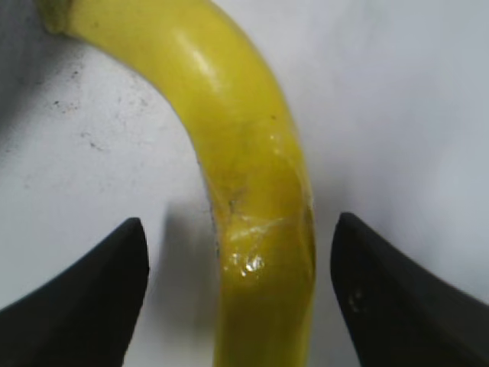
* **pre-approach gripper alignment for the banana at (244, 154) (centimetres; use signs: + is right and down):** +0, -3
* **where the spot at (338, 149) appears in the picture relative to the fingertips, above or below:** above
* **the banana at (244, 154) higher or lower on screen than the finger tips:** higher
